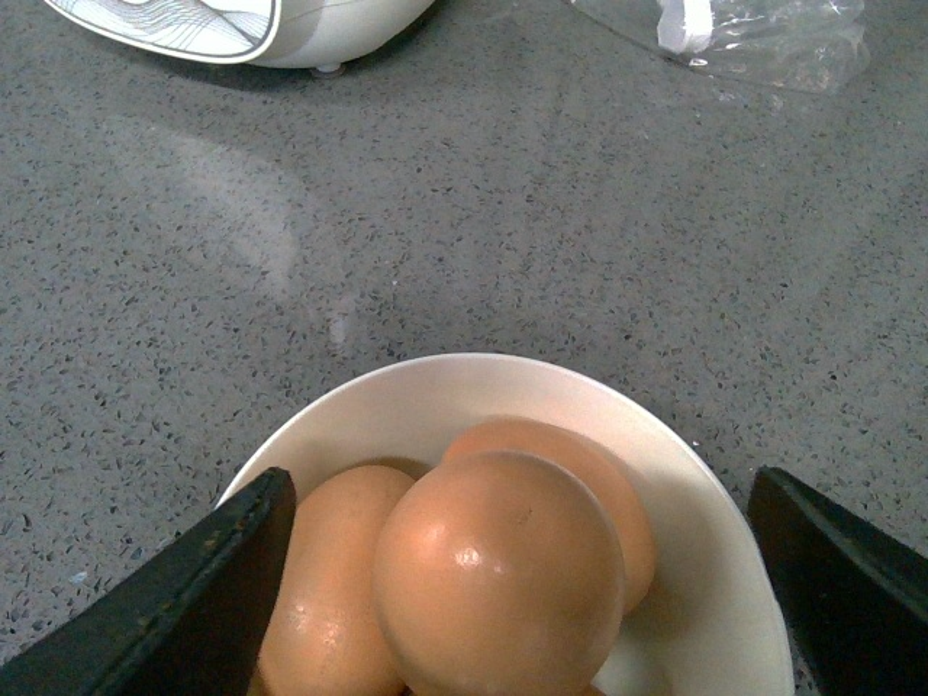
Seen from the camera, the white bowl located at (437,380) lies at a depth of 143 mm.
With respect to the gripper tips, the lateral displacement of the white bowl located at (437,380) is 15 mm to the left.
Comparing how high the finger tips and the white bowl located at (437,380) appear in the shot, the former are lower.
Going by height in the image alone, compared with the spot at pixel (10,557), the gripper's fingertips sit higher.
